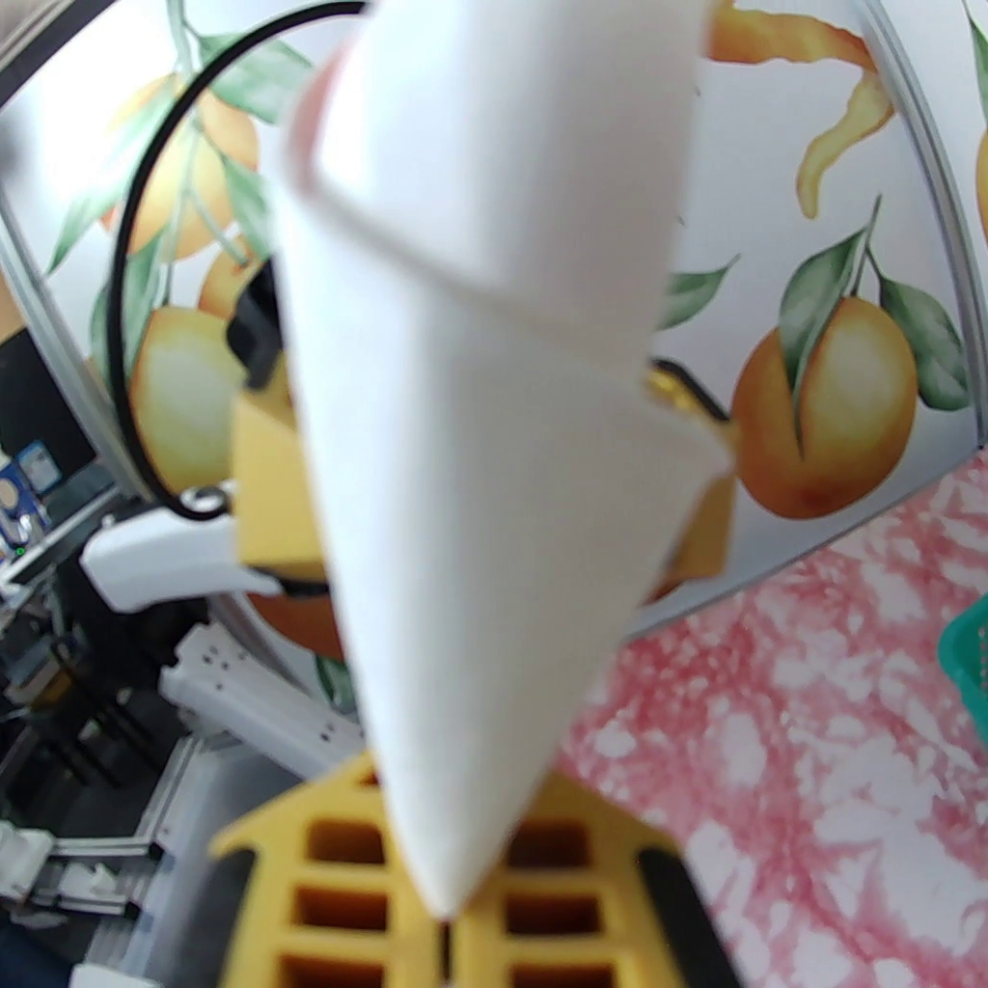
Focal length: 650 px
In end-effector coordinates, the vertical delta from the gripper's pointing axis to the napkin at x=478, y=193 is 82 millimeters up.
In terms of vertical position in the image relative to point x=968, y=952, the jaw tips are further up.
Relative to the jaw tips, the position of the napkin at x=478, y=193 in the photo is higher.
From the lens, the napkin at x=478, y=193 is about 45 millimeters away.
